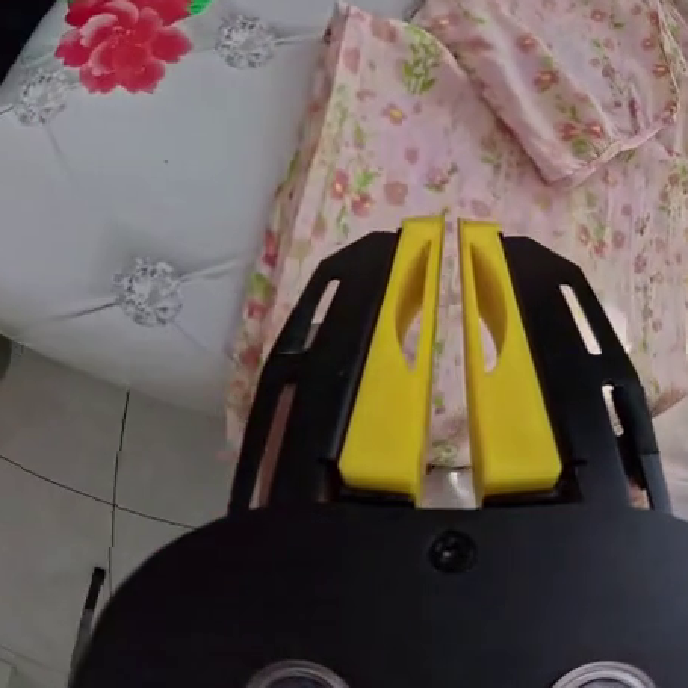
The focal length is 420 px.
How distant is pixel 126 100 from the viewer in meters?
0.183

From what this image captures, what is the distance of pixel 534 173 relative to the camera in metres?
0.233

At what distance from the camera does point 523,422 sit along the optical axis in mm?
70

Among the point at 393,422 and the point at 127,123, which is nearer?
the point at 393,422

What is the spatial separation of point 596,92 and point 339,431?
0.321m

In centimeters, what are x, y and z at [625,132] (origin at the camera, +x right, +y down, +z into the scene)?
(21.2, -15.5, 24.5)

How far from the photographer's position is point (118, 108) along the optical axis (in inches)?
7.18

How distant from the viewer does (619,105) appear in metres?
0.245

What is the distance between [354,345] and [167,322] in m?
0.149

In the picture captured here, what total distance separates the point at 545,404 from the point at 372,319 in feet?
0.126

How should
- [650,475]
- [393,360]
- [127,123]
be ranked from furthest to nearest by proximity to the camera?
[127,123] > [393,360] > [650,475]

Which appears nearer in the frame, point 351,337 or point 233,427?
point 351,337

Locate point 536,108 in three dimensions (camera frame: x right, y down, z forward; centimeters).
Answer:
(11.5, -14.3, 21.3)

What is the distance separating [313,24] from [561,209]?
0.643 feet

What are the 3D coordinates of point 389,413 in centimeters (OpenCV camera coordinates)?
(0.8, 1.2, 7.6)

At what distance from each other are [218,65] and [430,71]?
119 millimetres

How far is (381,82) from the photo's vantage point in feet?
0.645

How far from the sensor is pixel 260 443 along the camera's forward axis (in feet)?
0.255

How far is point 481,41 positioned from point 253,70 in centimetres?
13.4

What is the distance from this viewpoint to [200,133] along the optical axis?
194mm

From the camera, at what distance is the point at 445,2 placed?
192 millimetres

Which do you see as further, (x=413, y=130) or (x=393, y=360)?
(x=413, y=130)

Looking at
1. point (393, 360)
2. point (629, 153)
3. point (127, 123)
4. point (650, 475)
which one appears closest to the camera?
point (650, 475)
